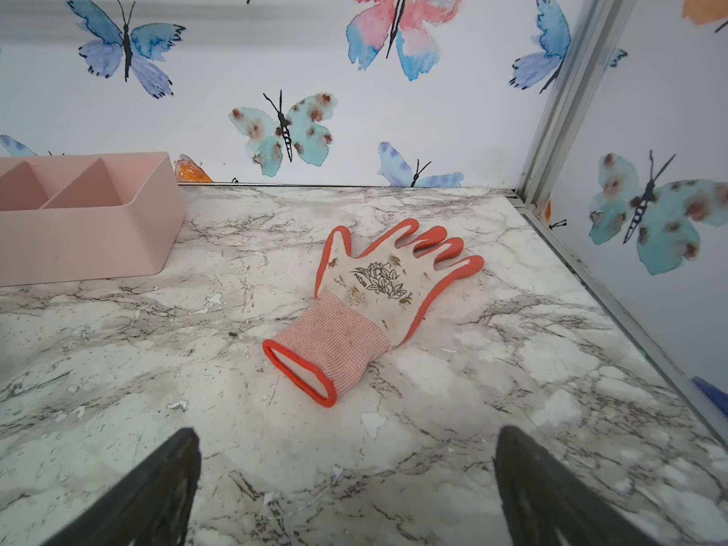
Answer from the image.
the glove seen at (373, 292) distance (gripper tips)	17.0 cm
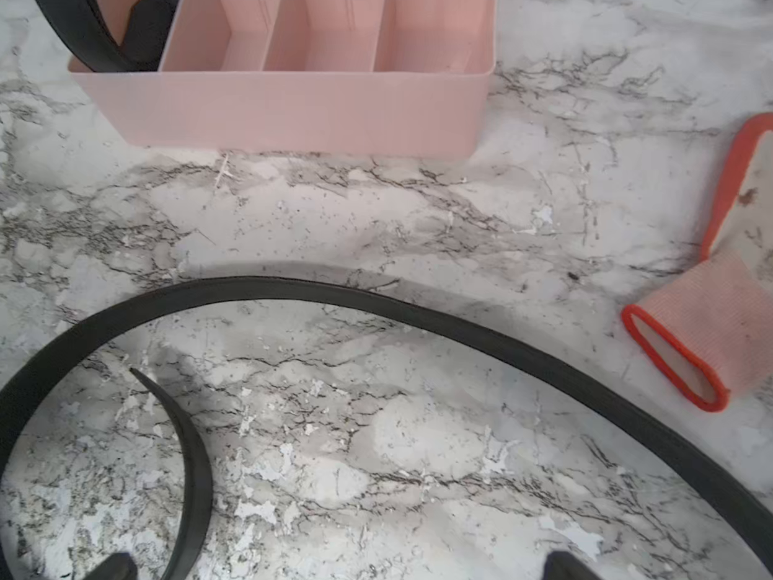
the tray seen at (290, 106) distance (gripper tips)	27.6 cm
